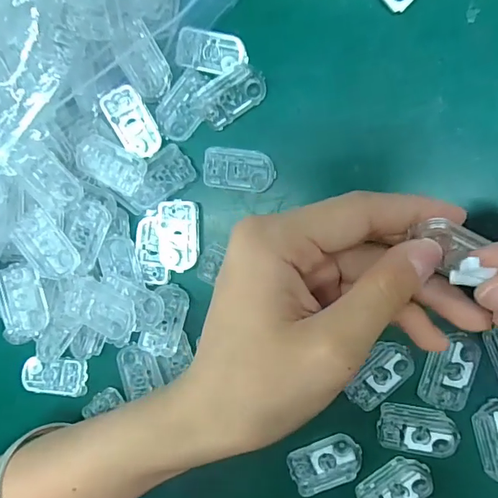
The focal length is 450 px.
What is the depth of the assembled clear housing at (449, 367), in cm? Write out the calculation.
Opposite edges: (462, 332), (437, 408)
Physical span ≈ 3.9 cm
Span in pixels = √((462 − 437)² + (408 − 332)²) = 80 px
Distance from the camera = focal length × physical span ÷ span in pixels = 450 × 3.9 ÷ 80 = 21.9 cm
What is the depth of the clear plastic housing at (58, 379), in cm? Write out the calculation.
Opposite edges: (21, 372), (87, 379)
Physical span ≈ 3.8 cm
Span in pixels = √((87 − 21)² + (379 − 372)²) = 66 px
Distance from the camera = focal length × physical span ÷ span in pixels = 450 × 3.8 ÷ 66 = 25.9 cm
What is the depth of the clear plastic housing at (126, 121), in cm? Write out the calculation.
Opposite edges: (111, 89), (151, 157)
Physical span ≈ 4.1 cm
Span in pixels = √((151 − 111)² + (157 − 89)²) = 79 px
Distance from the camera = focal length × physical span ÷ span in pixels = 450 × 4.1 ÷ 79 = 23.4 cm
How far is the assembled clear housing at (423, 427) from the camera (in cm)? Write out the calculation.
Opposite edges: (376, 424), (460, 439)
Physical span ≈ 4.2 cm
Span in pixels = √((460 − 376)² + (439 − 424)²) = 85 px
Distance from the camera = focal length × physical span ÷ span in pixels = 450 × 4.2 ÷ 85 = 22.2 cm
